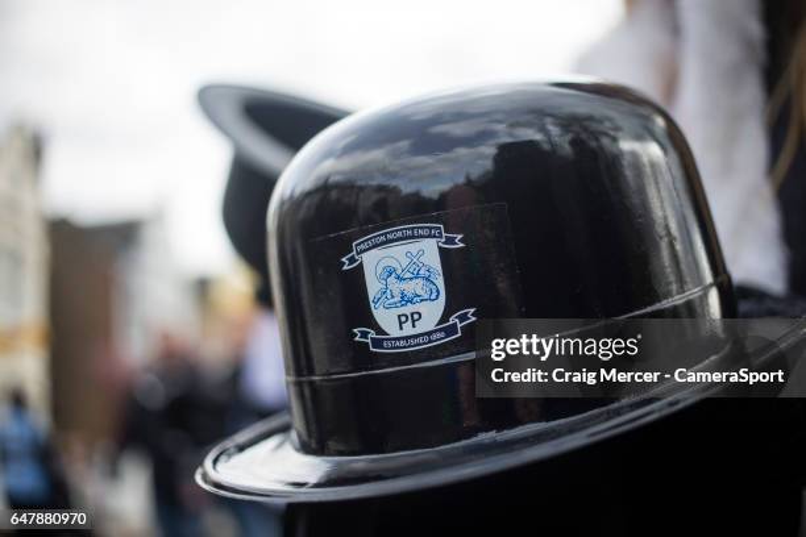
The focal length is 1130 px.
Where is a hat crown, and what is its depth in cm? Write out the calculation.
Position in the image: (474, 248)
Opposite edges: (285, 338), (688, 149)
Size in the image = √((688 − 285)² + (338 − 149)²) = 445 px
Real size ≈ 20.1 cm
Depth = focal length × real size ÷ size in the image = 1130 × 20.1 ÷ 445 = 51.0 cm
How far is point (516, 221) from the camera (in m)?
0.500
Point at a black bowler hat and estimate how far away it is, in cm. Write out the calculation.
Position in the image: (260, 158)
Opposite edges: (257, 295), (265, 90)
Size in the image = √((265 − 257)² + (295 − 90)²) = 205 px
Real size ≈ 13.0 cm
Depth = focal length × real size ÷ size in the image = 1130 × 13.0 ÷ 205 = 71.7 cm
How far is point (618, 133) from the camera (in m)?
0.514
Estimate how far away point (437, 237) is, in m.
0.502
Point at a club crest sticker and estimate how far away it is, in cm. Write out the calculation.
Position in the image: (407, 287)
Opposite edges: (398, 227), (415, 349)
Size in the image = √((415 − 398)² + (349 − 227)²) = 123 px
Real size ≈ 5.5 cm
Depth = focal length × real size ÷ size in the image = 1130 × 5.5 ÷ 123 = 50.5 cm
